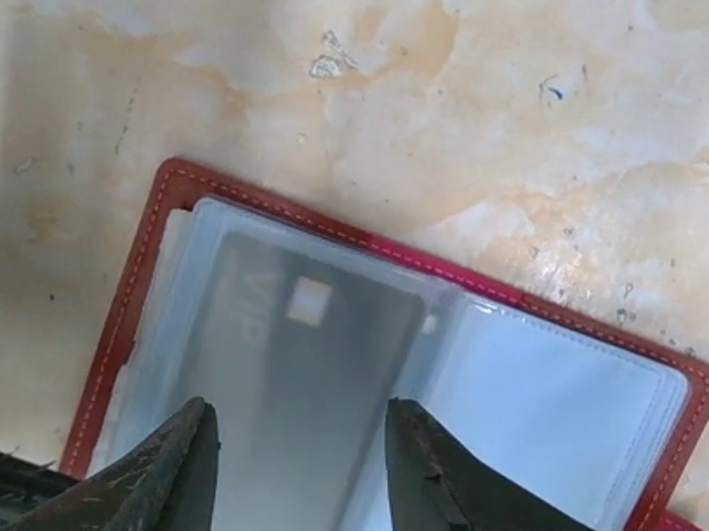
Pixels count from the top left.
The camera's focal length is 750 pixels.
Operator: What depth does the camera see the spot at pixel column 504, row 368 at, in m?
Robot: 0.191 metres
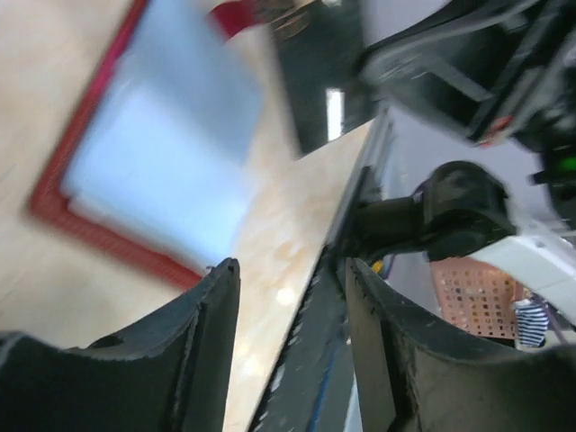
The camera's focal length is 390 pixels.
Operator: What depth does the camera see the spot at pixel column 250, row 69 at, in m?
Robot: 0.282 metres
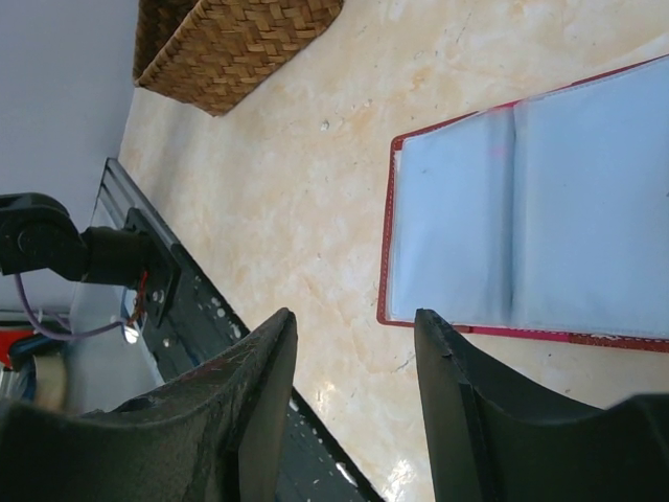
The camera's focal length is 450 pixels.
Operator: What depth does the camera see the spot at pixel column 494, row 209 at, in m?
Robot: 0.190 metres
